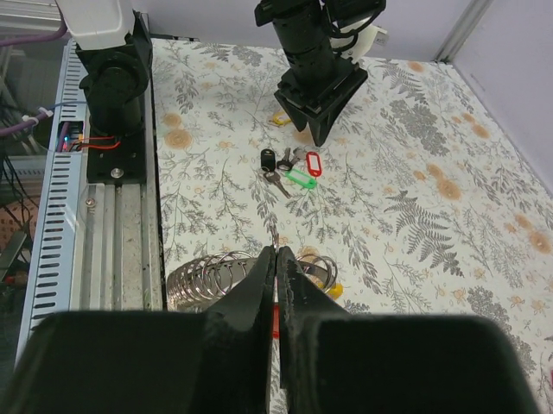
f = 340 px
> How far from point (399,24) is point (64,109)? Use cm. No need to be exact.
73 cm
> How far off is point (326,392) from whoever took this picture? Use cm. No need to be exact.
3 cm
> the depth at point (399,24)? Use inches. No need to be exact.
31 in
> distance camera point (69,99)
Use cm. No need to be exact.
48 cm
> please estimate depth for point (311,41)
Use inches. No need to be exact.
15 in
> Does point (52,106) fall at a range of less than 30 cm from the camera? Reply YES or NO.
NO
